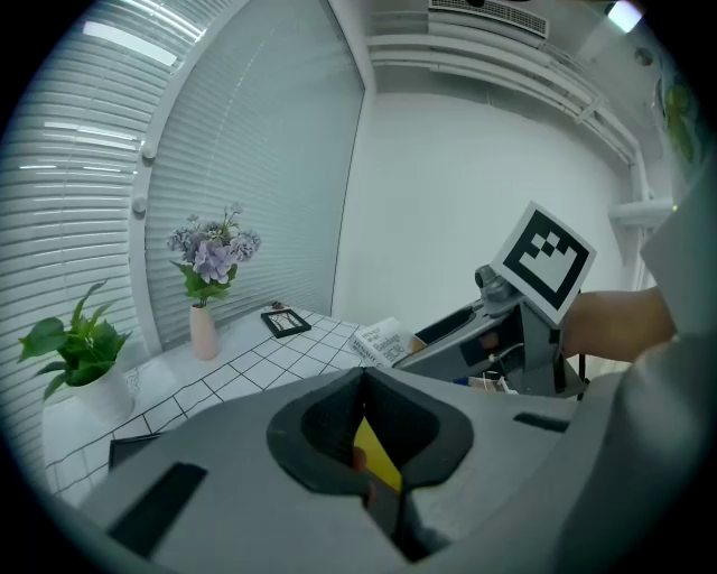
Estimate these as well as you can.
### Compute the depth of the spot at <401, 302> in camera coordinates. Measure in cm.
121.0 cm

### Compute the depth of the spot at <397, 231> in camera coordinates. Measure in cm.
113.6 cm

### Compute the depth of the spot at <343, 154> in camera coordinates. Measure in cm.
96.6 cm

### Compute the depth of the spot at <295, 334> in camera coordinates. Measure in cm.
47.3 cm

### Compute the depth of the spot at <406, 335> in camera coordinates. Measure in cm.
20.7 cm

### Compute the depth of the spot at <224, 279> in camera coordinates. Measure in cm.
22.9 cm

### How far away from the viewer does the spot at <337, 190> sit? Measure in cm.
103.3 cm

